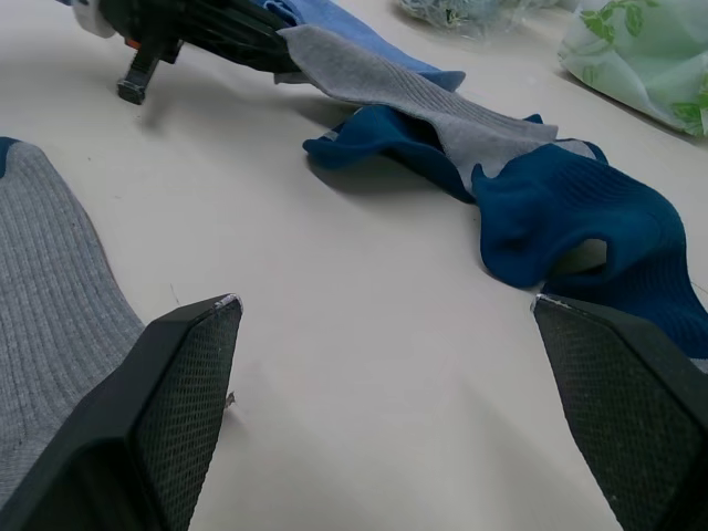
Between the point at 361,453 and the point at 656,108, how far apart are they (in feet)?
1.236

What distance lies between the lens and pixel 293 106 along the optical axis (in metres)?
0.271

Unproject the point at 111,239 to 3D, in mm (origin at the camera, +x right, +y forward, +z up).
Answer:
(-98, 173, 9)

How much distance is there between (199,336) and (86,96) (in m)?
0.229

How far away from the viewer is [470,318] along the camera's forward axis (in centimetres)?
18.1

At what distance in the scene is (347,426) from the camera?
140 mm

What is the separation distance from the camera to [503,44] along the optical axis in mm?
429

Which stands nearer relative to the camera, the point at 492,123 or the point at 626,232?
the point at 626,232

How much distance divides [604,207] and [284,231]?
0.489ft

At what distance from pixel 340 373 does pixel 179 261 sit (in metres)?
0.078

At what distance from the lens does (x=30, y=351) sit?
132 mm

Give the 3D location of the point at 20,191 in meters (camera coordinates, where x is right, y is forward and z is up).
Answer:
(-0.138, 0.177, 0.029)

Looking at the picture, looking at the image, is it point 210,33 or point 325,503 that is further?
point 210,33

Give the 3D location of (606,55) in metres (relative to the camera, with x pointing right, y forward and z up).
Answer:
(0.218, 0.368, 0.179)

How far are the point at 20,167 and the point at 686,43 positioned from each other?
46.2 centimetres

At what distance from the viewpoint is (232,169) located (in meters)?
0.219

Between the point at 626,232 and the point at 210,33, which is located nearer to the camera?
the point at 626,232

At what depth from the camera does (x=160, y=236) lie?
17.9 cm

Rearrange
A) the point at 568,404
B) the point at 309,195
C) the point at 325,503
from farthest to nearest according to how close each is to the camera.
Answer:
the point at 309,195
the point at 325,503
the point at 568,404

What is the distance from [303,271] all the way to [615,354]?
127mm

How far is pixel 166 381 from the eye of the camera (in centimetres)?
6.4

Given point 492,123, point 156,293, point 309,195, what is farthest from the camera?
point 492,123

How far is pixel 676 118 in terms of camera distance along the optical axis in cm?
34.3
